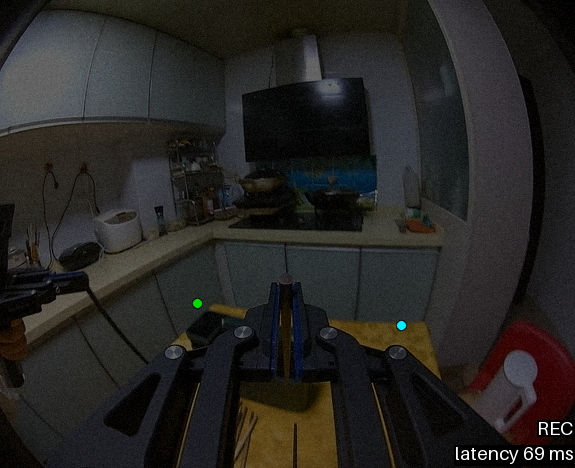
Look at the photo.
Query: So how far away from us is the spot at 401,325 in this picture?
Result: 505 millimetres
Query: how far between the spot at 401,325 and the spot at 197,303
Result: 1010 millimetres
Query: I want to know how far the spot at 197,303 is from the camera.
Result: 1110 millimetres
